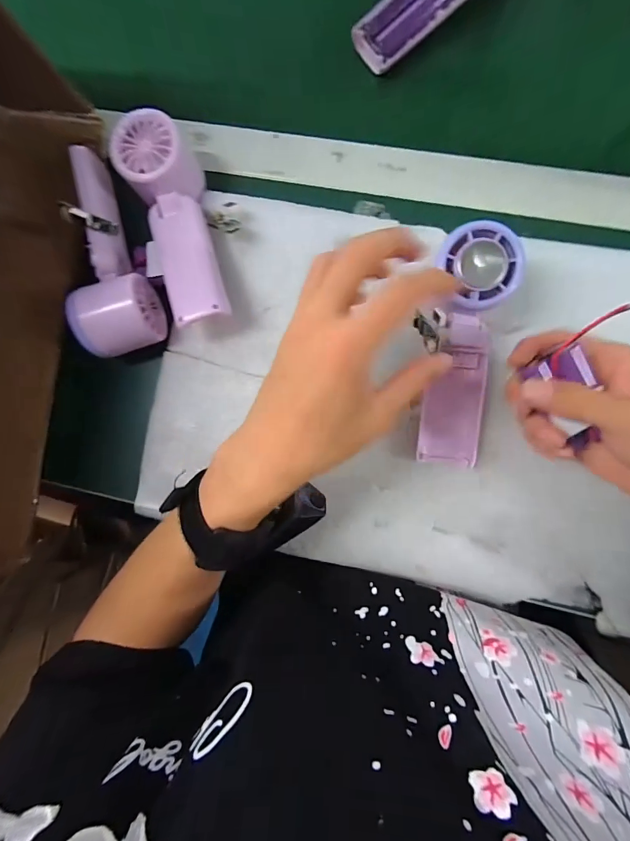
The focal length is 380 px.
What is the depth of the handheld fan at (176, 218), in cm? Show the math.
Endpoints: (133, 110), (214, 316)
Real size ≈ 17.4 cm
Size in pixels = sqrt((214 - 133)^2 + (316 - 110)^2) = 221 px
Distance from the camera = focal length * real size / size in pixels = 380 * 17.4 / 221 = 29.9 cm
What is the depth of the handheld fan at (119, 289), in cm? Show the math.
Endpoints: (71, 145), (153, 346)
Real size ≈ 17.2 cm
Size in pixels = sqrt((153 - 71)^2 + (346 - 145)^2) = 217 px
Distance from the camera = focal length * real size / size in pixels = 380 * 17.2 / 217 = 30.1 cm
